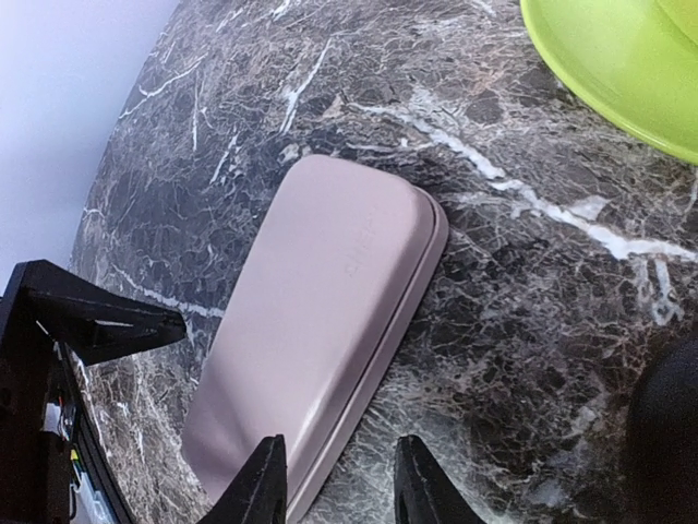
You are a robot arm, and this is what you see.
Question: Relative to the fingertips, is the pink case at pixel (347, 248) or the green bowl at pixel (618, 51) nearer?
Answer: pink case

